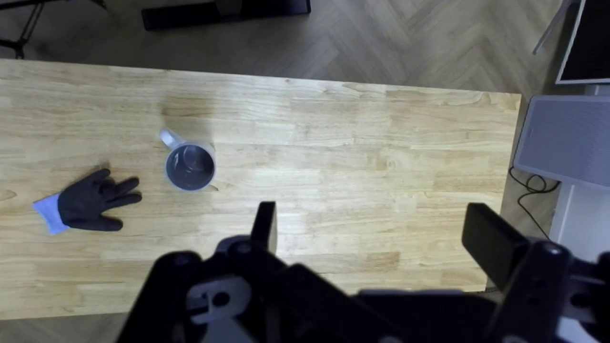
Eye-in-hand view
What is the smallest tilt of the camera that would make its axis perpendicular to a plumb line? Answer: Approx. 73°.
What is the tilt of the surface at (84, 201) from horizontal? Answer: Approx. 3°.
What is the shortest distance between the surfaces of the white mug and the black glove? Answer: Approx. 87 millimeters.
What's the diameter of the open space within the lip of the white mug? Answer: Approx. 73 millimeters.
